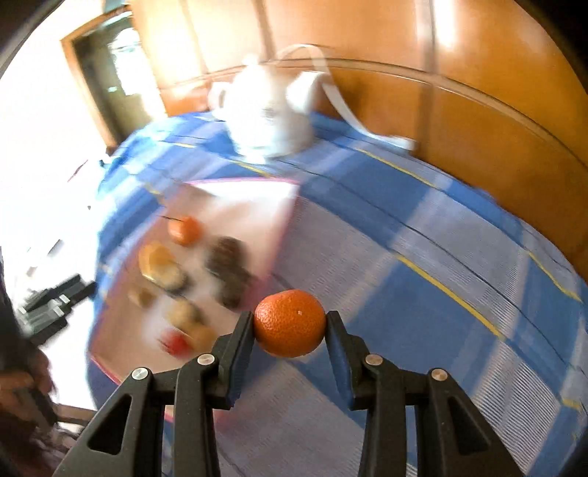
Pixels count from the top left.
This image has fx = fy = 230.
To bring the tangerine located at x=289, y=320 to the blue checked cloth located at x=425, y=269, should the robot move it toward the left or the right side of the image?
Right.
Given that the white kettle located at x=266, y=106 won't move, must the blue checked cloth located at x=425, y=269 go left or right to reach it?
Left.
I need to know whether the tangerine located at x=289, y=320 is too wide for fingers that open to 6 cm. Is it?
No.
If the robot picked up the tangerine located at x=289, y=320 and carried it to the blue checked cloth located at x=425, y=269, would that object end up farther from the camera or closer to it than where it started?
Farther.
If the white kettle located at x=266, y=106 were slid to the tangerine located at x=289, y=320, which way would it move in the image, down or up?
Down.
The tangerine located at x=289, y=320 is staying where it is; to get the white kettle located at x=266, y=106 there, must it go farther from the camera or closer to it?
Closer.
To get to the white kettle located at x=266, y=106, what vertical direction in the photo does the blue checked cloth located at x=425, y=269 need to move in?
Up.
